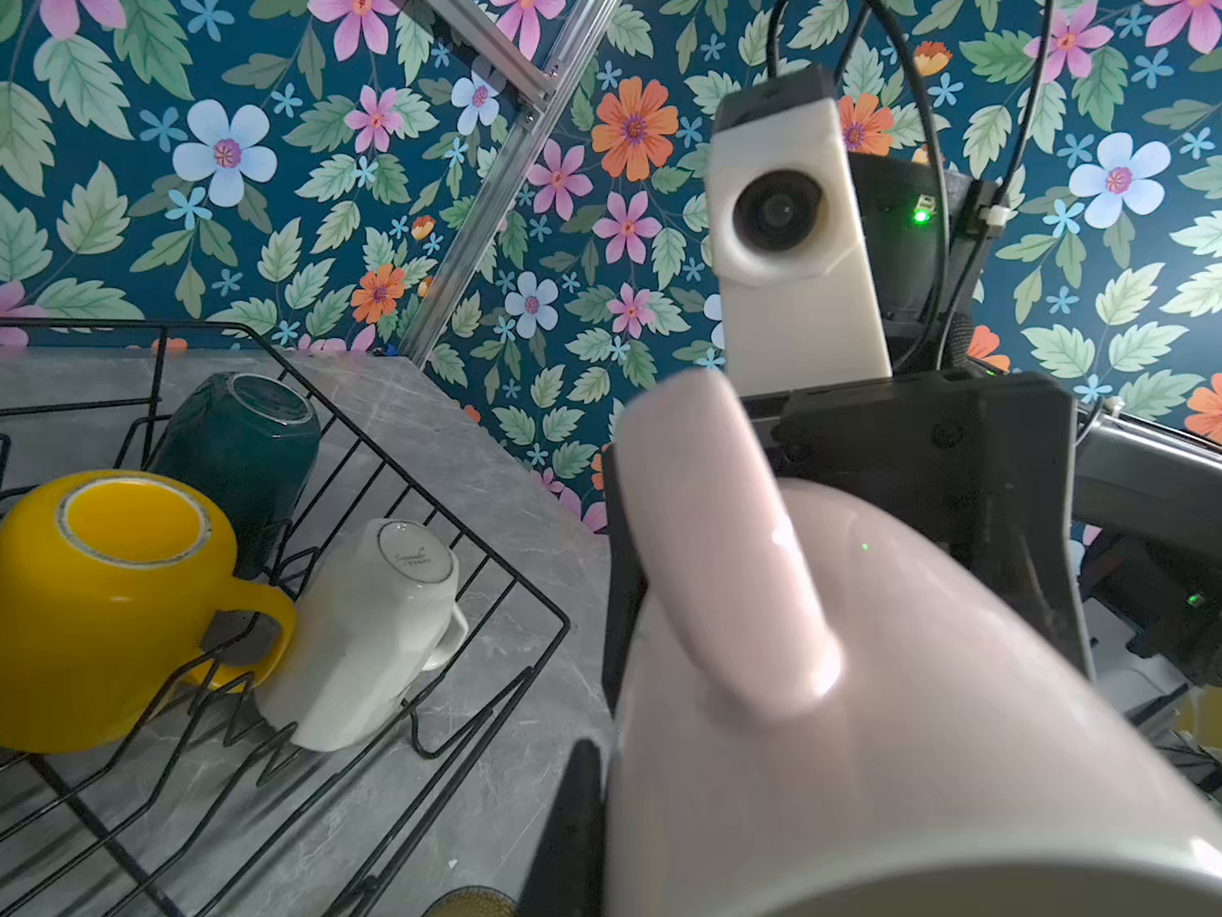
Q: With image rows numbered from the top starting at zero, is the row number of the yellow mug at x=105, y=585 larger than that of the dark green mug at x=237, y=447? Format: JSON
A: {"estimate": "yes"}
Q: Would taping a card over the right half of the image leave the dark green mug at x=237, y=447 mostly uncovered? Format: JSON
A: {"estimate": "yes"}
